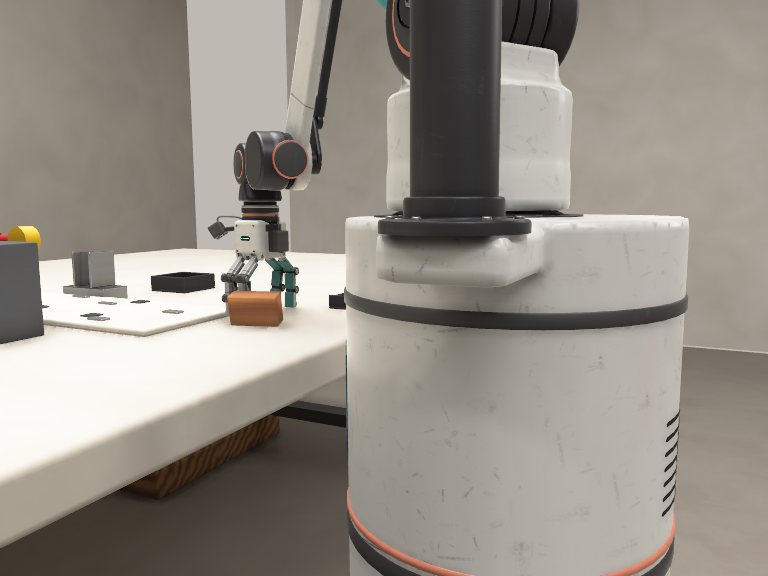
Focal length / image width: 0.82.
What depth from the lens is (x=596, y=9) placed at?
14.297 feet

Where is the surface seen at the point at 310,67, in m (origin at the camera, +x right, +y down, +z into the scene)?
(-0.105, -0.314, 0.902)

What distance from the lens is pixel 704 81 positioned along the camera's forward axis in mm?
4127

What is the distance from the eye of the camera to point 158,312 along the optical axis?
1076 millimetres

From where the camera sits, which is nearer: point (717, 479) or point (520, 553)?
point (520, 553)

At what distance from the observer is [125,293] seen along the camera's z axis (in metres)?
1.304

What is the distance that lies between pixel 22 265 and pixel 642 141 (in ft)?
13.877

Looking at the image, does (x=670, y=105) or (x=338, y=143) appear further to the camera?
(x=338, y=143)

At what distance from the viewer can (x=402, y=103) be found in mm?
520

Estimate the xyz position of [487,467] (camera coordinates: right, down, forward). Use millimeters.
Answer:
(73, 126, 445)

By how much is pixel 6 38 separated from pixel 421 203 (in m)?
3.737

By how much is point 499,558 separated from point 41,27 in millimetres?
3912

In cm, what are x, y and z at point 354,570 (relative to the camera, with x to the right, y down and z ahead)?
(-2.6, 24.9, 55.9)

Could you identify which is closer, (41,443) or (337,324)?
(41,443)

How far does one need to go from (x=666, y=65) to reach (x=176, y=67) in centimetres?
330.7

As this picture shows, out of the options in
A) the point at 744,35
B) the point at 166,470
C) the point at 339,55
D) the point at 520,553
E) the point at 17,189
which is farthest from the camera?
the point at 339,55

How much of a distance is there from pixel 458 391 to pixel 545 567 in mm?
140

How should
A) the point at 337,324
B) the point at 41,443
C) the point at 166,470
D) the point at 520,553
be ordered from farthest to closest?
the point at 166,470 > the point at 337,324 > the point at 41,443 > the point at 520,553

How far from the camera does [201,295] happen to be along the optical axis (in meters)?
1.360

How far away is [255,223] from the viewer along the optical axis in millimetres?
1044

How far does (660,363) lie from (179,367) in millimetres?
539

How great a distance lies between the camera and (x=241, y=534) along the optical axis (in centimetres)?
188.3

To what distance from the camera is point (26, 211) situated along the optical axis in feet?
11.221
